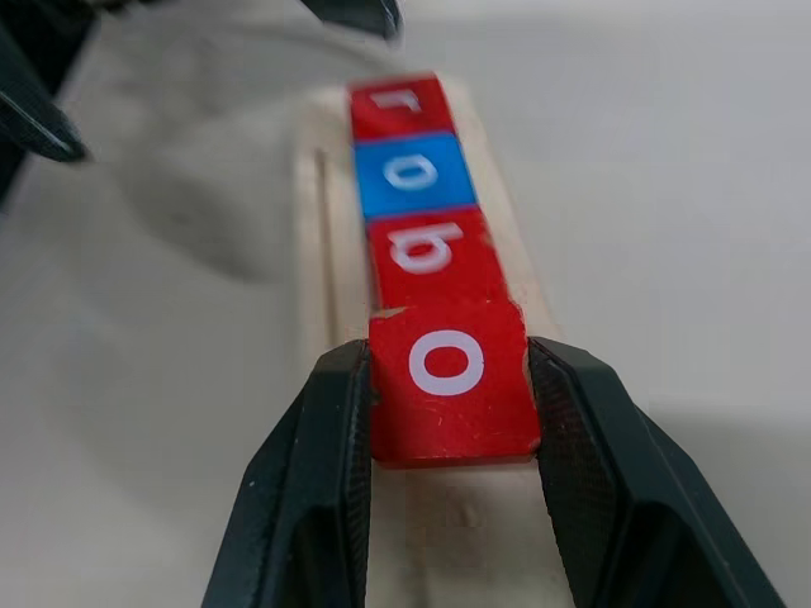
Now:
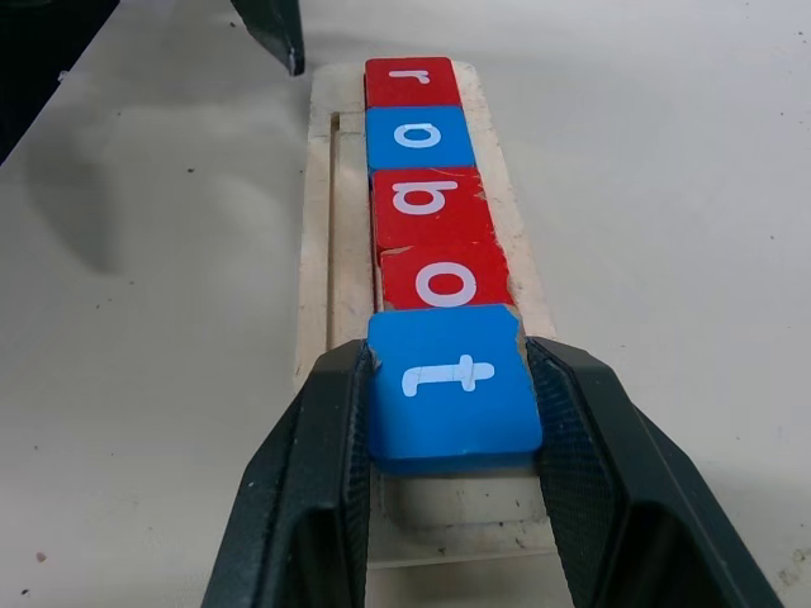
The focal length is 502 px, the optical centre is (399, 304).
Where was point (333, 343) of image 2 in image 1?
hidden
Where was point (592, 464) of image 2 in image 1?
on the gripper
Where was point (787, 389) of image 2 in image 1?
out of view
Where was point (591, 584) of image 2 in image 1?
on the gripper
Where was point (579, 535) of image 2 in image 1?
on the gripper
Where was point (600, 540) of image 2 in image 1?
on the gripper
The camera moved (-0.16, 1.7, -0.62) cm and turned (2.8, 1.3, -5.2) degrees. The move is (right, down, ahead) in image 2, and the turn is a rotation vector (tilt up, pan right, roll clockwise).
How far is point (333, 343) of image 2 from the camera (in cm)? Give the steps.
Match in image 1: hidden, so can't triangulate
Estimated depth ≈ 11.3 cm
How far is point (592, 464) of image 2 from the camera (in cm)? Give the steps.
Match in image 1: it moves with the camera, so can't triangulate
Estimated depth ≈ 6.6 cm
